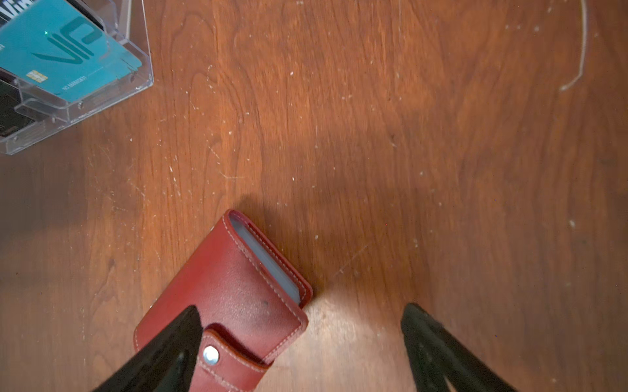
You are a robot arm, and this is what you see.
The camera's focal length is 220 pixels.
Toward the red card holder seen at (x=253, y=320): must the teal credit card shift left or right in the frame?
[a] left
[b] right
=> [b]
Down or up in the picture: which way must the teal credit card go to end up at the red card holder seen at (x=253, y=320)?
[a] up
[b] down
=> [b]
